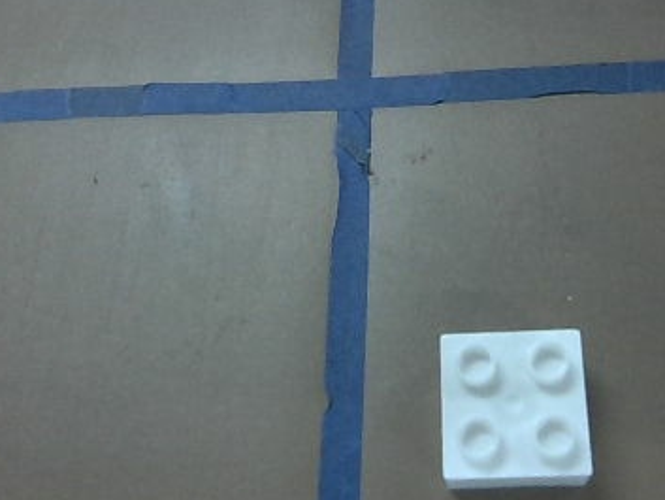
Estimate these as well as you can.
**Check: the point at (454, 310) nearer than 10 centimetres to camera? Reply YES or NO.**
NO

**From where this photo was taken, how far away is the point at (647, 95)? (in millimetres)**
Maybe 230 millimetres.

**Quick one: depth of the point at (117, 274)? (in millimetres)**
242 millimetres or so.

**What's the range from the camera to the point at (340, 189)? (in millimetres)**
Somewhere near 238 millimetres.

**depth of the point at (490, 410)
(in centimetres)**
I'd estimate 18.9 centimetres.

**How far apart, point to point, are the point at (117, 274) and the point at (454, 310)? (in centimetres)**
Straight line: 9.1 centimetres.

